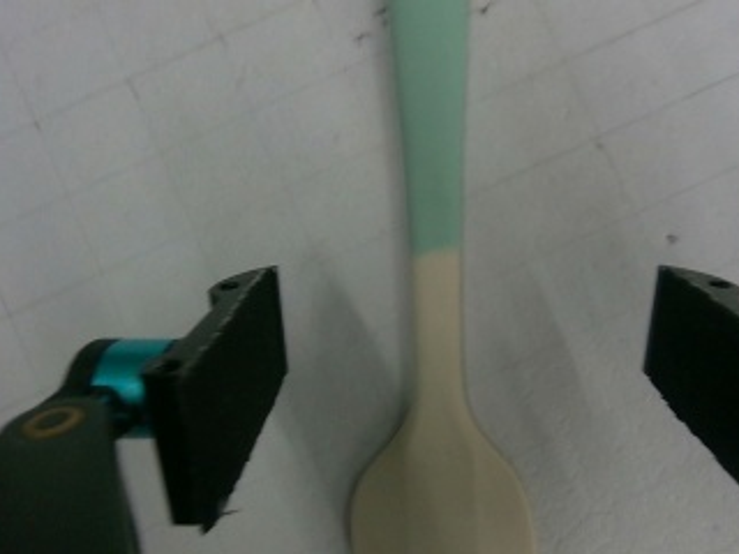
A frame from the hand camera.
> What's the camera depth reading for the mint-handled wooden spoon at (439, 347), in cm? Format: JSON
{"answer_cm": 11.3}
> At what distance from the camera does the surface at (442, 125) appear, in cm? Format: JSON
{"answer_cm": 11.4}
